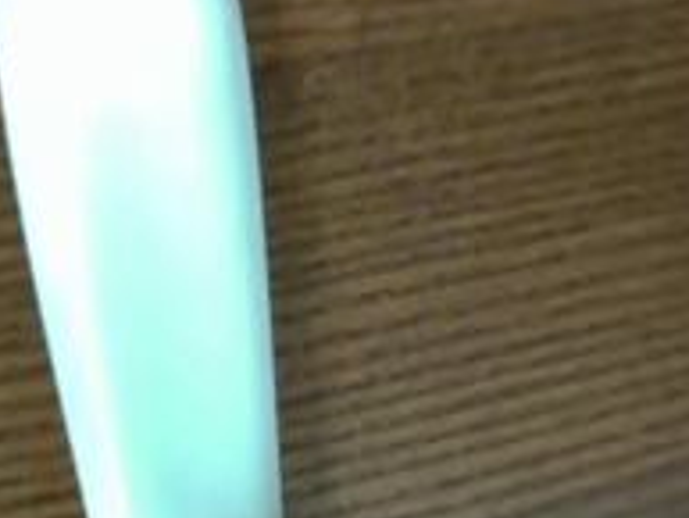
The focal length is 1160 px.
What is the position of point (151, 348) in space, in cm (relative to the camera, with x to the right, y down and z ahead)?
(-1.7, 0.8, 10.0)

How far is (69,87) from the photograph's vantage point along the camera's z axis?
99 millimetres

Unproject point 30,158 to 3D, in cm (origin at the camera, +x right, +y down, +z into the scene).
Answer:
(-2.7, -0.9, 9.9)

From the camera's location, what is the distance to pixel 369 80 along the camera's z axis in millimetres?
117

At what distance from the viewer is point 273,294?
113mm

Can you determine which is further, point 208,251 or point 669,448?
point 669,448

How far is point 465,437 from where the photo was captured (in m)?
0.118

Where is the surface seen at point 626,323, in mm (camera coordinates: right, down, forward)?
(28, 7, 124)

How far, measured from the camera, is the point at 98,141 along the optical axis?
0.099 metres

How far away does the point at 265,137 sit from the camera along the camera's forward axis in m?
0.114

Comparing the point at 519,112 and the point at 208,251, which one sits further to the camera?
the point at 519,112

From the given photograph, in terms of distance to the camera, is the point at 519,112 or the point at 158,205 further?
the point at 519,112

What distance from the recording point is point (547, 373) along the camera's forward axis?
0.121 meters

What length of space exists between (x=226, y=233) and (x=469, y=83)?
0.032 meters

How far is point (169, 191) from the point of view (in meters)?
0.101

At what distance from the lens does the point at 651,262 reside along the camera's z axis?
125 mm

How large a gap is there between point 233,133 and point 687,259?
5.1cm

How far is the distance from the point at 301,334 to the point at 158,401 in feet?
0.062

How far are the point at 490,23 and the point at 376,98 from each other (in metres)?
0.014
